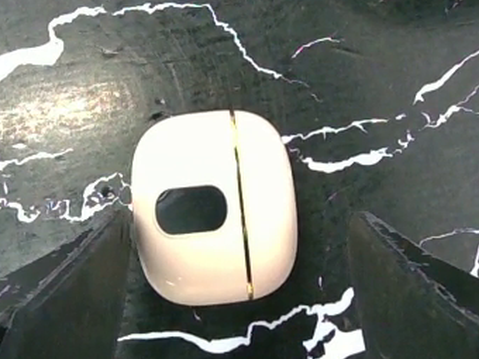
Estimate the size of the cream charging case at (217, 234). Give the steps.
Real size ≈ 5.2 cm
Endpoints: (203, 112), (225, 302)
Size in pixels = √((225 − 203)² + (302 − 112)²) = 191 px
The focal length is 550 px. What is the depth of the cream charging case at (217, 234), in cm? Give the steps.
Distance from the camera = focal length × real size / size in pixels = 550 × 5.2 / 191 = 15.0 cm
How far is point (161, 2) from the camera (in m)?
0.17
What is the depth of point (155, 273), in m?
0.15
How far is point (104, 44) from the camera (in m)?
0.17
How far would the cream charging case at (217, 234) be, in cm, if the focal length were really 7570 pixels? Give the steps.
Distance from the camera = focal length × real size / size in pixels = 7570 × 5.2 / 191 = 206.1 cm
